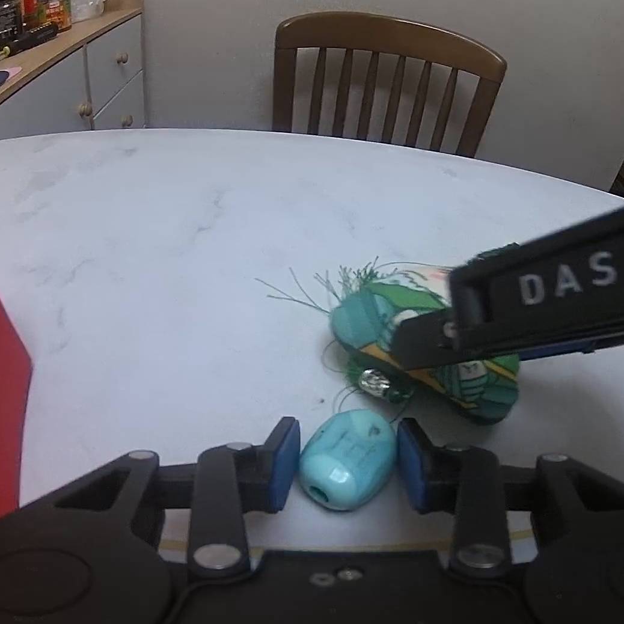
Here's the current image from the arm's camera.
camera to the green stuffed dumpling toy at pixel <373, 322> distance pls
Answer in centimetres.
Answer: ~16.3 centimetres
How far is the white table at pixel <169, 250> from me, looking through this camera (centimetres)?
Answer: ~22.7 centimetres
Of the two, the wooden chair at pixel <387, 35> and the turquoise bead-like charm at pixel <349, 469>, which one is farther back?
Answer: the wooden chair
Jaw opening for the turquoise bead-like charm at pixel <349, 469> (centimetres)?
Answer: ~3.1 centimetres
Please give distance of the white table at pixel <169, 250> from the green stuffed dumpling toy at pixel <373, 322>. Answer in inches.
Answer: ~5.1 inches
